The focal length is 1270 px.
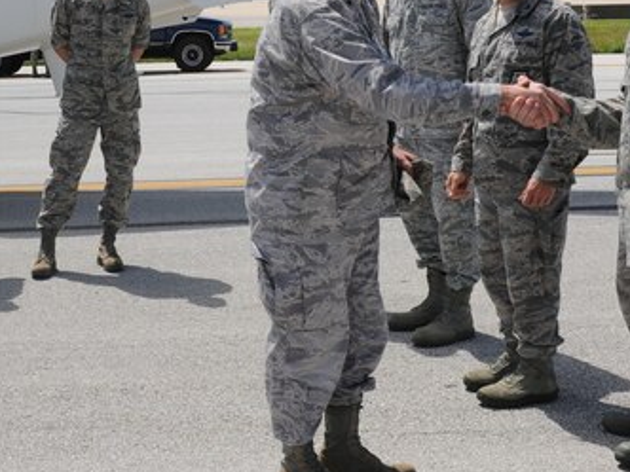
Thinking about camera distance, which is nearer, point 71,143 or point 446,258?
point 446,258

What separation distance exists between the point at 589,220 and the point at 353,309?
17.4ft

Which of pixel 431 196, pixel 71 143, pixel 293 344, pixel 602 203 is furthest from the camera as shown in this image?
pixel 602 203

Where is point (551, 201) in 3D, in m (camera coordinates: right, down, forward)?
(0.90, -0.13, 4.99)

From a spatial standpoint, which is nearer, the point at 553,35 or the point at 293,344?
the point at 293,344

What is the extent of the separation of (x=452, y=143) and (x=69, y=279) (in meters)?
2.68

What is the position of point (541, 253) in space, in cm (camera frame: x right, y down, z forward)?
(92, 7, 529)

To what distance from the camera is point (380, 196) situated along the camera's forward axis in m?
4.26

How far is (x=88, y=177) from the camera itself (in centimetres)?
1193

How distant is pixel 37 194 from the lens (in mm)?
10814

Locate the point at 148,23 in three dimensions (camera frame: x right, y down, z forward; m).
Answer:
(-1.05, -1.35, 7.96)

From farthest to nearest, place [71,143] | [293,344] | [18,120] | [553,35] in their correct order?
[18,120], [71,143], [553,35], [293,344]

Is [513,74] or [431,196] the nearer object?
[513,74]

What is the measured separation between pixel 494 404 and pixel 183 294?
95.8 inches

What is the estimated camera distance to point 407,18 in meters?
6.19

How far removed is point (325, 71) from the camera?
3.94 m

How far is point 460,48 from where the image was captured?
19.9 feet

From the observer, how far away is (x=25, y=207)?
33.4 ft

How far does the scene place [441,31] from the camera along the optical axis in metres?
6.06

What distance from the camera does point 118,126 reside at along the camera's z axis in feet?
25.9

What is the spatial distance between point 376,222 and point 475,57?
58.6 inches

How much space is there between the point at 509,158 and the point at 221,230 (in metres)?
4.07

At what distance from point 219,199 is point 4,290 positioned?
3.20m
